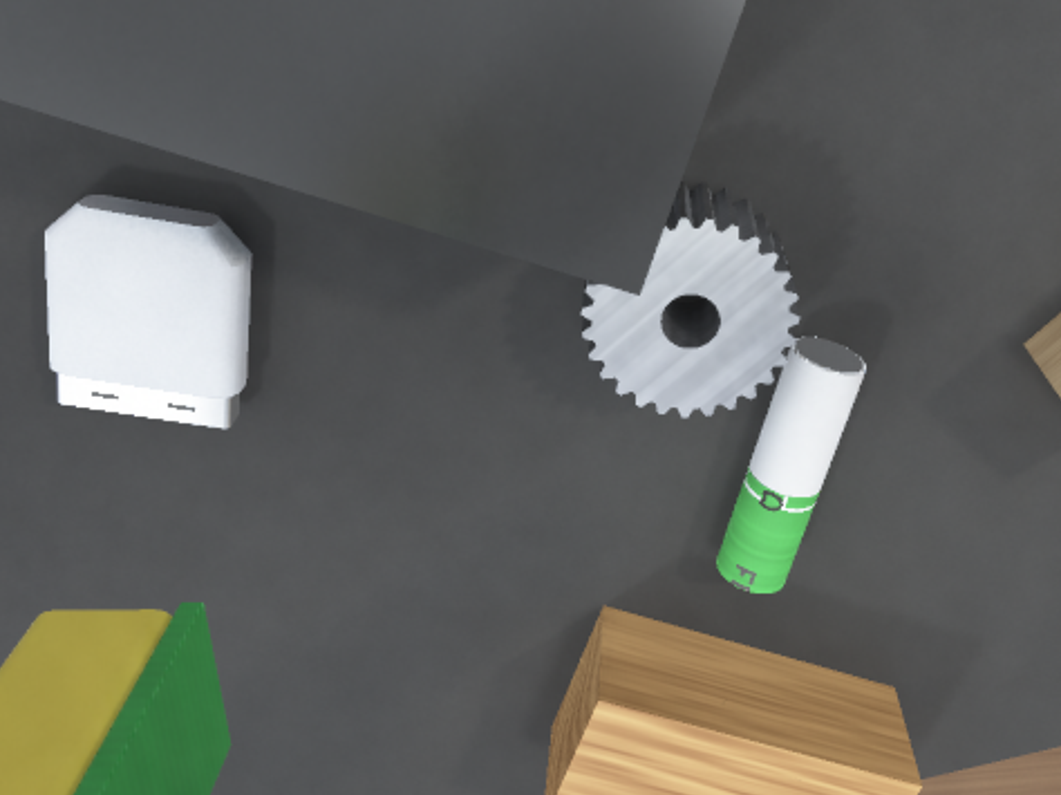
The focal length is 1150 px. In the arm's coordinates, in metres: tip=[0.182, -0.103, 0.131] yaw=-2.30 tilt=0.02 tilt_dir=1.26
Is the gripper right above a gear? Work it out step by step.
Gear: pixel (695, 332)
Spot straight below the gripper: (690, 283)
Offset right in the picture ≈ 0.001 m
Offset up in the picture ≈ -0.004 m
Picture right, in the arm's axes = (cos(yaw), sin(yaw)) = (cos(-2.30), sin(-2.30)) = (-0.666, -0.746)
Picture up, in the arm's axes = (-sin(yaw), cos(yaw)) = (0.746, -0.666)
Move = offset right × picture right + offset up × picture up = 0.001 × (-0.666, -0.746) + (-0.004) × (0.746, -0.666) = (-0.004, 0.002) m
New position = tip + move = (0.182, -0.103) + (-0.004, 0.002) = (0.178, -0.101) m
Length of the move = √((-0.004)² + 0.002²) = 0.004 m
Lined up (within 0.02 m)? 0.004 < 0.02, so yes
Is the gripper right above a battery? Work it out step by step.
Battery: pixel (789, 464)
Spot straight below the gripper: (690, 283)
Offset right in the picture ≈ 0.019 m
Offset up in the picture ≈ -0.030 m
Picture right, in the arm's axes = (cos(yaw), sin(yaw)) = (cos(-2.30), sin(-2.30)) = (-0.666, -0.746)
Picture up, in the arm's axes = (-sin(yaw), cos(yaw)) = (0.746, -0.666)
Move = offset right × picture right + offset up × picture up = 0.019 × (-0.666, -0.746) + (-0.030) × (0.746, -0.666) = (-0.035, 0.006) m
New position = tip + move = (0.182, -0.103) + (-0.035, 0.006) = (0.147, -0.097) m
Length of the move = √((-0.035)² + 0.006²) = 0.036 m
Lined up (within 0.02 m)? 0.036 ≥ 0.02, so no
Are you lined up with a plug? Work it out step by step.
Plug: pixel (148, 310)
Spot straight below the gripper: (690, 283)
Offset right in the picture ≈ -0.094 m
Offset up in the picture ≈ -0.001 m
Picture right, in the arm's axes = (cos(yaw), sin(yaw)) = (cos(-2.30), sin(-2.30)) = (-0.666, -0.746)
Picture up, in the arm's axes = (-sin(yaw), cos(yaw)) = (0.746, -0.666)
Move = offset right × picture right + offset up × picture up = -0.094 × (-0.666, -0.746) + (-0.001) × (0.746, -0.666) = (0.062, 0.071) m
New position = tip + move = (0.182, -0.103) + (0.062, 0.071) = (0.244, -0.032) m
Length of the move = √(0.062² + 0.071²) = 0.094 m
Lined up (within 0.02 m)? 0.094 ≥ 0.02, so no
